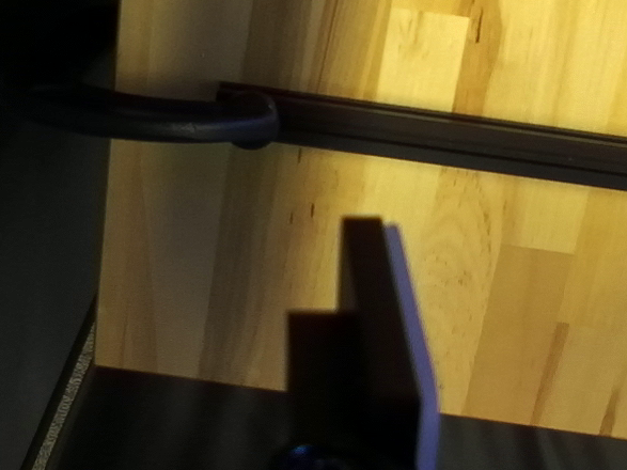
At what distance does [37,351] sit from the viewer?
0.798 metres

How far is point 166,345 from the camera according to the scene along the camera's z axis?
0.565 meters

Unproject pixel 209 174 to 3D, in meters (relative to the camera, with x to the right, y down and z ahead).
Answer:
(-0.049, -0.028, 0.531)

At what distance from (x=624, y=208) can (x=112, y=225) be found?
241 mm

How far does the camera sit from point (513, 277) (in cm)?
55.0

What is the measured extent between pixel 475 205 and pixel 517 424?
0.126m

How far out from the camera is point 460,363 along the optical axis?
0.569 meters

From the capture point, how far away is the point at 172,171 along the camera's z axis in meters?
0.531

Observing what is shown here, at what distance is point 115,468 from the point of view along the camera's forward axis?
2.434 feet

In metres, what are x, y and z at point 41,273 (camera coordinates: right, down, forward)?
(-0.187, 0.027, 0.764)

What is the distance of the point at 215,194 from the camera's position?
0.535 meters

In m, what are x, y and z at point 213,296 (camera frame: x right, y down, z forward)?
(-0.050, 0.030, 0.555)

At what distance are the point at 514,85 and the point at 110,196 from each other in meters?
0.194

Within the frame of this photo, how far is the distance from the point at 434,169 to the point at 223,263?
4.36 inches

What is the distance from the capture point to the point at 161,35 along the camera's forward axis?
1.667 feet

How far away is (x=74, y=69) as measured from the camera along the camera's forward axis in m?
0.532
